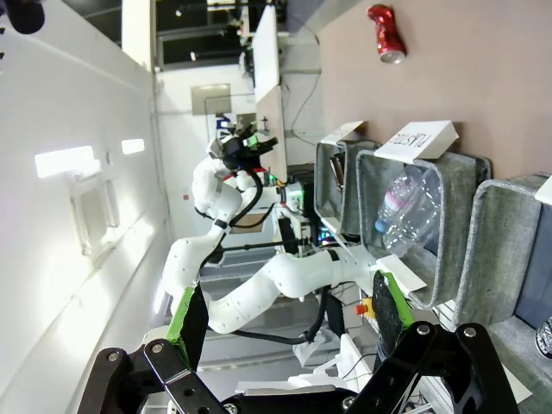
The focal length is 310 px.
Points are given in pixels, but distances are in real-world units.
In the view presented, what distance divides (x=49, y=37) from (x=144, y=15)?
116.57 inches

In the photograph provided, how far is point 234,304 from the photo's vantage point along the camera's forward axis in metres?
0.911

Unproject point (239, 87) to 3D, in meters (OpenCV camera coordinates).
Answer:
(-0.659, -2.237, 5.303)

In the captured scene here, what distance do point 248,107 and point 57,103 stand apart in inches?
146.10

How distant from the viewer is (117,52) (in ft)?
10.920

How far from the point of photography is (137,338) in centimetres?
314.1

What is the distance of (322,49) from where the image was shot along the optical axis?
3.220 feet

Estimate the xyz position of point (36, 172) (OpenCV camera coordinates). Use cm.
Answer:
(-170.9, -28.8, 176.5)

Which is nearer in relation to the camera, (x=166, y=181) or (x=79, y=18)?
(x=79, y=18)

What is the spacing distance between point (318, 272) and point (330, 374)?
1.909 feet

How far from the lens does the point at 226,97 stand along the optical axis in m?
5.303

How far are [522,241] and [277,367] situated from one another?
3.599 m

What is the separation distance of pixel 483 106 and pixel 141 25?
541.9 centimetres

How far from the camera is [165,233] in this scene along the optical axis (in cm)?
504.6

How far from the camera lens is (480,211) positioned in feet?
1.005

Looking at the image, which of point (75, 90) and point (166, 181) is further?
point (166, 181)

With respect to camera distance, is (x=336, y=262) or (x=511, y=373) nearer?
(x=511, y=373)

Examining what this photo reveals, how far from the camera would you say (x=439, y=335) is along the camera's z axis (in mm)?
91

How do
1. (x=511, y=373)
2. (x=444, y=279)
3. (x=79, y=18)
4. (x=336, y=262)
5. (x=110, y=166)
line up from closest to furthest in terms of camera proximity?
1. (x=511, y=373)
2. (x=444, y=279)
3. (x=336, y=262)
4. (x=79, y=18)
5. (x=110, y=166)

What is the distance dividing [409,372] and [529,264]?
375 millimetres

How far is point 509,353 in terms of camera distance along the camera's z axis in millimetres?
301

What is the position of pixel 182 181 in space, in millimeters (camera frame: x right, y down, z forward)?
(-1662, -547, 5388)

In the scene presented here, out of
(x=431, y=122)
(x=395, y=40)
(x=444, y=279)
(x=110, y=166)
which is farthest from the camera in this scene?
(x=110, y=166)
